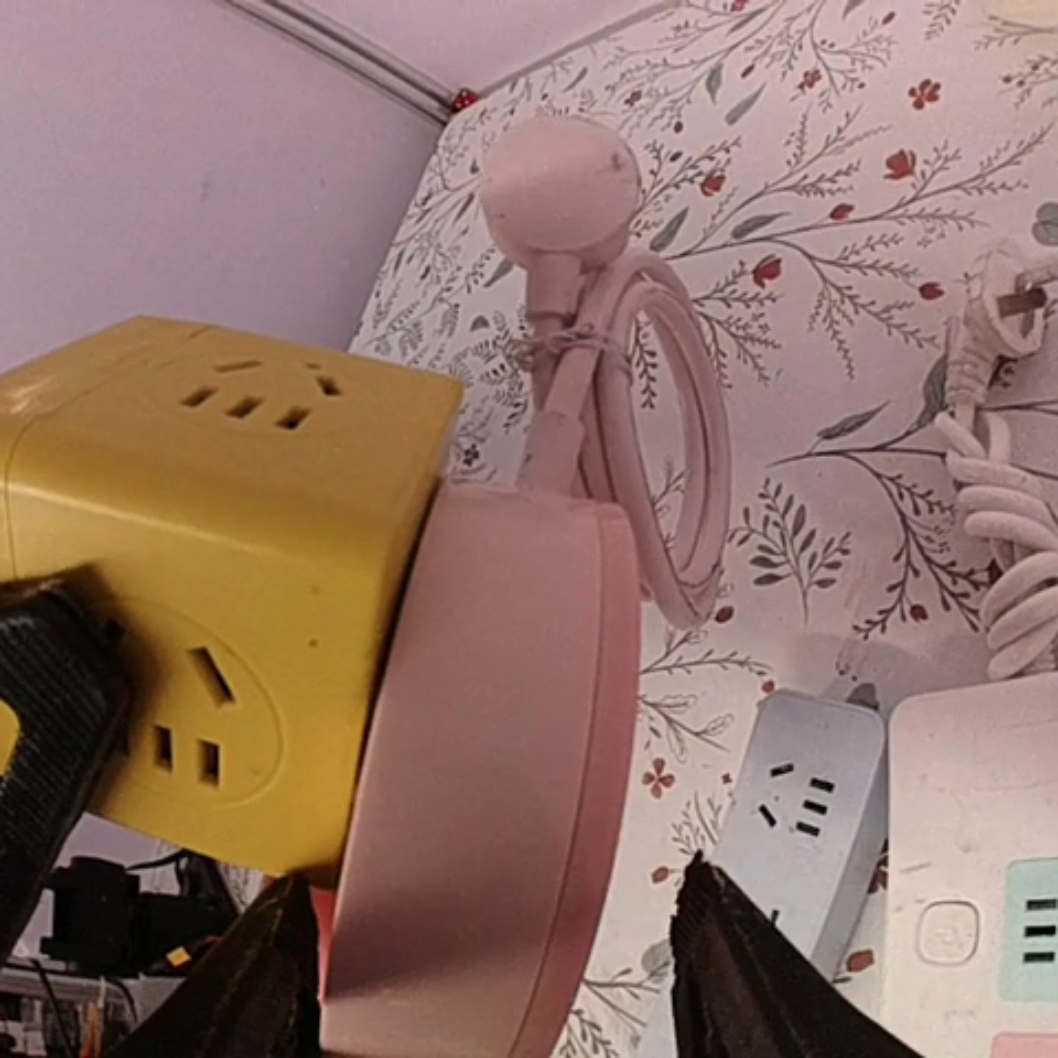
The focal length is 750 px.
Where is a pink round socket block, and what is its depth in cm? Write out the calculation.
Pixel: (494, 772)
Edges: (365, 760), (623, 808)
Size in the image = √((623 − 365)² + (808 − 760)²) = 262 px
True size ≈ 2.8 cm
Distance = focal length × true size ÷ size in the image = 750 × 2.8 ÷ 262 = 8.0 cm
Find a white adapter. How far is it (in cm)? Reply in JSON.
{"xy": [1034, 937], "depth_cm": 12.1}
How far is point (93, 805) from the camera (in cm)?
9.2
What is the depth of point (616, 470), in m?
0.159
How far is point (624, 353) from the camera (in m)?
0.160
